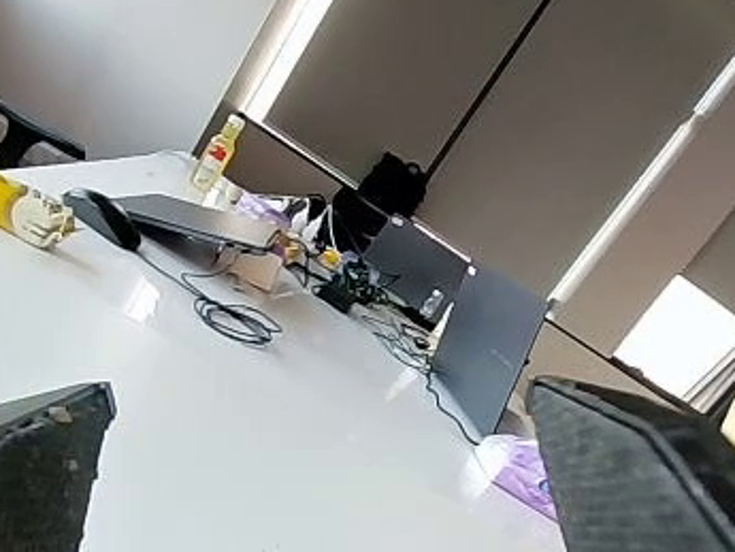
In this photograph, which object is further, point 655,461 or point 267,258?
point 267,258

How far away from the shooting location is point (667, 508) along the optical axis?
6.6cm

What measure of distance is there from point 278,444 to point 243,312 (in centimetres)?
32.3

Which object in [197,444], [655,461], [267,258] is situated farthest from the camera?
[267,258]

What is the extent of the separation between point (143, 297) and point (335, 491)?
0.289m

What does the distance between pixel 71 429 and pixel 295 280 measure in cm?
120.7

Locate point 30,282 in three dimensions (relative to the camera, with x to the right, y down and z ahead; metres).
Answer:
(-0.275, 0.004, 0.507)

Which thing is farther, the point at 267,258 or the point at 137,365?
the point at 267,258

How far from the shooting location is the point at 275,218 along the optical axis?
1507 millimetres

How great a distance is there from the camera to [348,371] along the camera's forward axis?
88.8cm

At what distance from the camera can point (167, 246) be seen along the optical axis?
878 mm

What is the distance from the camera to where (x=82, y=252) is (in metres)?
0.648

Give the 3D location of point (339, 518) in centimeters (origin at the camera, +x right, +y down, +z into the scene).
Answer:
(-2.0, 18.2, 46.5)

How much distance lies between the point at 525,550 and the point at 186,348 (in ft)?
1.340

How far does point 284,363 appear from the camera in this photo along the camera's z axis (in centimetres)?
74.2

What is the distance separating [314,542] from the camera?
0.412 m

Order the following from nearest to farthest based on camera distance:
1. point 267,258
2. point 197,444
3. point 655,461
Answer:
point 655,461 < point 197,444 < point 267,258

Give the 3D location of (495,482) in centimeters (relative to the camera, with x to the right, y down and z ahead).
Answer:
(16.5, 26.8, 82.8)

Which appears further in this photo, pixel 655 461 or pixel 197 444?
pixel 197 444

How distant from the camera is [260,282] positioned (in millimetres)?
994

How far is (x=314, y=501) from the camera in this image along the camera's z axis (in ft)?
1.527

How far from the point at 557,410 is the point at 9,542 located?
72 millimetres

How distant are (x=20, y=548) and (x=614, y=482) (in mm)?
68
